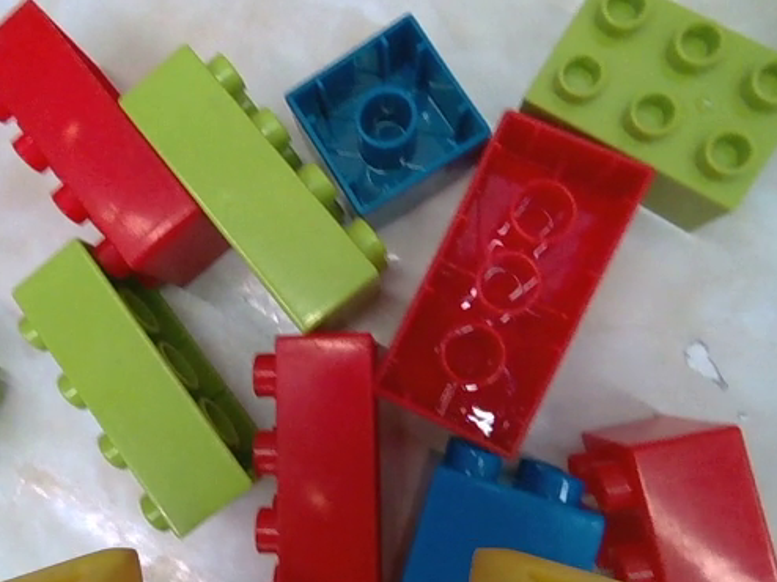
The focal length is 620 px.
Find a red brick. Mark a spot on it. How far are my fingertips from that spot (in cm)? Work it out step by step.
Where the fingertips would meet: pixel (306, 580), depth ≈ 9.3 cm
Red brick: pixel (326, 499), depth ≈ 11.9 cm
Forward = object depth − fingertip depth = 11.9 − 9.3 = 2.6 cm
Right of the fingertips ≈ 0.4 cm
Down from the fingertips ≈ -0.6 cm
Distance = √(forward² + right² + down²) = √(2.6² + 0.4² + (-0.6)²) = 2.7 cm
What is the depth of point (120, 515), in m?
0.157
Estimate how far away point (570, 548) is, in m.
0.112
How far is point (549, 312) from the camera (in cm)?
12.5
